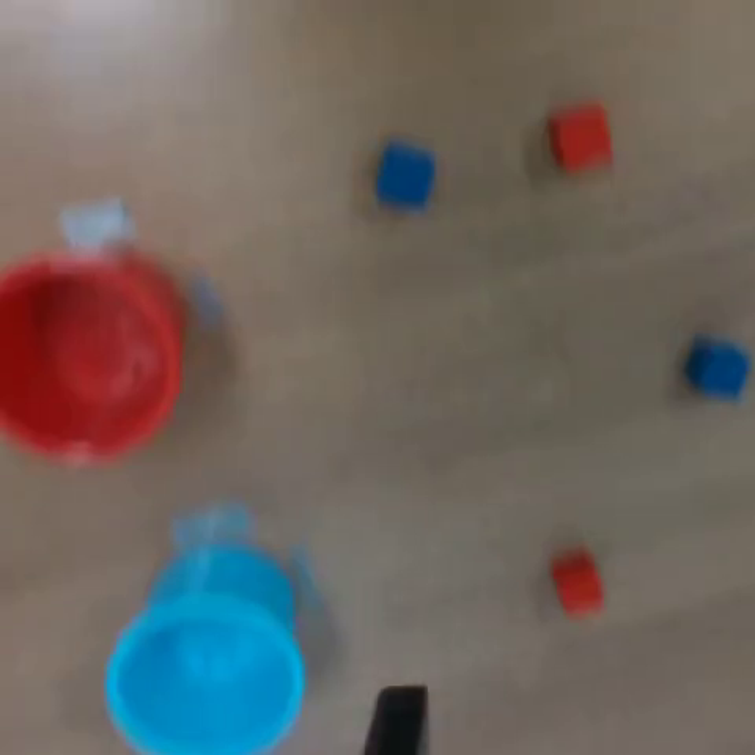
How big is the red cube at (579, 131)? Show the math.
Real size ≈ 3.2 cm
Opposite edges: (575, 107), (585, 167)
Size in the image = √((585 - 575)² + (167 - 107)²) = 61 px
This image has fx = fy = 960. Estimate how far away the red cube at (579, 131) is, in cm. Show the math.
Distance from the camera = focal length × real size / size in the image = 960 × 3.2 / 61 = 50.4 cm
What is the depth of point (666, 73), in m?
0.519
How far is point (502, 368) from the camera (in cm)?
56.2
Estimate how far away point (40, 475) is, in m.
0.539
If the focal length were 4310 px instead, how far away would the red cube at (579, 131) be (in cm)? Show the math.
Distance from the camera = focal length × real size / size in the image = 4310 × 3.2 / 61 = 226.1 cm
